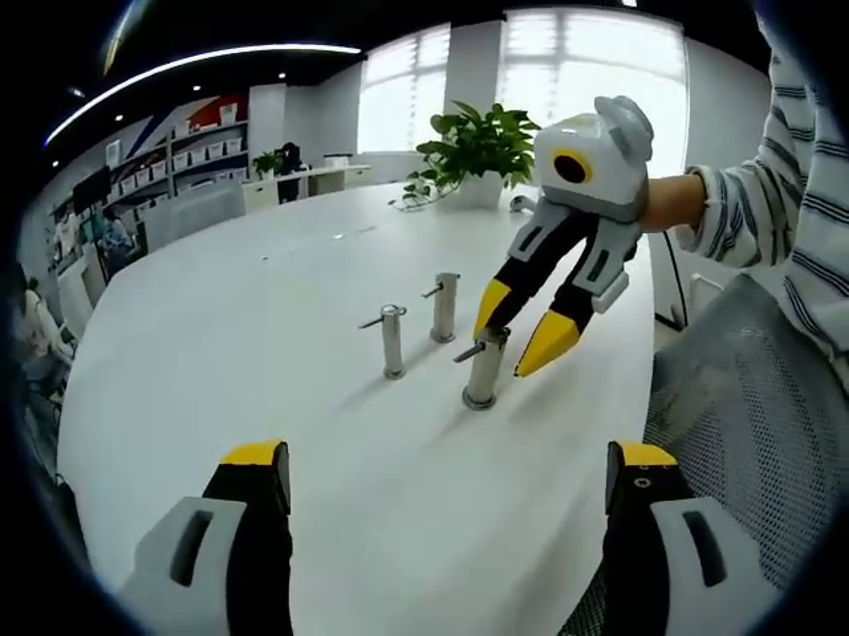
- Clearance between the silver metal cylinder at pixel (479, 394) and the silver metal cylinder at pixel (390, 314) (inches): 2.1 in
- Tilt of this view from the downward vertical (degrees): 56°
